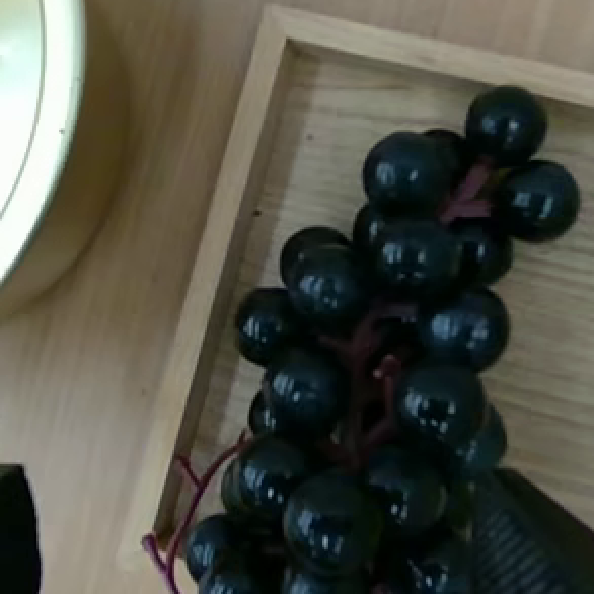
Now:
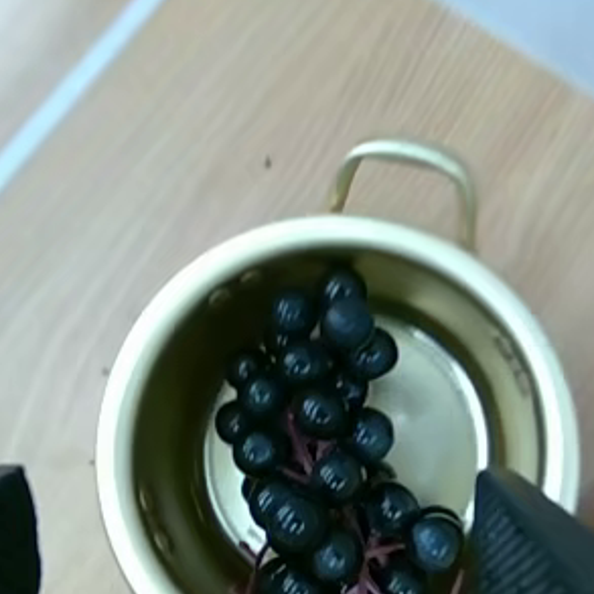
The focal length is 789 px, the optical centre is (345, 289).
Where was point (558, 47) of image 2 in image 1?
out of view
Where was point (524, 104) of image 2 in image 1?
out of view
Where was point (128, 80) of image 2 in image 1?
out of view
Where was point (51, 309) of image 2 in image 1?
out of view
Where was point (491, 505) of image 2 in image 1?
on the gripper
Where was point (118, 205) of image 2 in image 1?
out of view
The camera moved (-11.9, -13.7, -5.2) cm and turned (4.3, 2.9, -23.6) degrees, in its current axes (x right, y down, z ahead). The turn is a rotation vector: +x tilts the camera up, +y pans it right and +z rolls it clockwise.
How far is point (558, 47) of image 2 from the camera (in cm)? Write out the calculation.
In image 1: out of view, so can't triangulate
Estimated depth ≈ 32.2 cm
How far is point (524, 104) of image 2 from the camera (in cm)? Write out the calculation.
In image 1: out of view, so can't triangulate
Estimated depth ≈ 31.9 cm
